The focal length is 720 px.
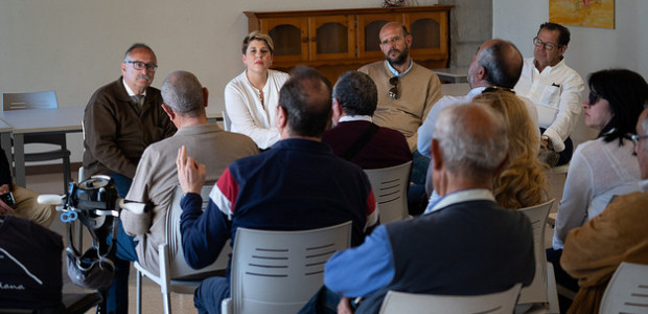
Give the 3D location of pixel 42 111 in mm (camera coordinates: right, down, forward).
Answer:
(-2099, -339, 5344)

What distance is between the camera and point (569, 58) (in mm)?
7020

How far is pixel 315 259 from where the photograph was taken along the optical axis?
2.15 m

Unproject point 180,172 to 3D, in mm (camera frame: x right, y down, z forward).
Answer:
(-473, 50, 2357)

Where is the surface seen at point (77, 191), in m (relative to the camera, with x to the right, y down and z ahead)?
(-0.72, 0.10, 2.09)

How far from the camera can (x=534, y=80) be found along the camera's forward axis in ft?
16.1

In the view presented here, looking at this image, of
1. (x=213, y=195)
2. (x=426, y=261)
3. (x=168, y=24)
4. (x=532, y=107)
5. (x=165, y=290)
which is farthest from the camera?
(x=168, y=24)

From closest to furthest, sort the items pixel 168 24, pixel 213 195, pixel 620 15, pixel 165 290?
1. pixel 213 195
2. pixel 165 290
3. pixel 620 15
4. pixel 168 24

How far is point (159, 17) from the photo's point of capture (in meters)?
7.47

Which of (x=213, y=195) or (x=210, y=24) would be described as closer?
(x=213, y=195)

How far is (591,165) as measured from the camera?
2607 millimetres

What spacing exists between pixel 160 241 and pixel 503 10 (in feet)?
20.5

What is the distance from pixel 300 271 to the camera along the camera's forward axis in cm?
216

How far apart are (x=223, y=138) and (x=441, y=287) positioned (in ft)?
4.89

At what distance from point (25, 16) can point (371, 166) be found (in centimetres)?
509

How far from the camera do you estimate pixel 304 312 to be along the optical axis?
2127 mm

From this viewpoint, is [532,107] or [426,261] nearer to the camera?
[426,261]

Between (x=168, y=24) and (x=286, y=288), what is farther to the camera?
(x=168, y=24)

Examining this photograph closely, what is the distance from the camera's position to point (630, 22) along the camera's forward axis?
601 centimetres

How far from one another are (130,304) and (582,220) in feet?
7.52

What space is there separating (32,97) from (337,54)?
11.0 ft

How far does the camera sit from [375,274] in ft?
5.24

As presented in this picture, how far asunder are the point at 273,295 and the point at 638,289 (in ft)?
3.43
